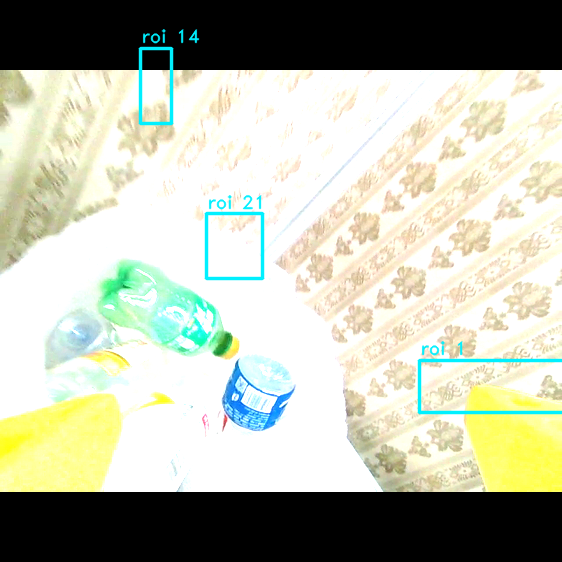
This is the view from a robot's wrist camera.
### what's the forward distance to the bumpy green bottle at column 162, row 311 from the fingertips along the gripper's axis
Looks like 19.8 centimeters.

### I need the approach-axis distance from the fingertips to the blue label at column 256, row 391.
Close to 16.6 centimeters.

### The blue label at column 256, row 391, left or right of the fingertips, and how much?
For the blue label at column 256, row 391: 2.7 centimeters to the left.

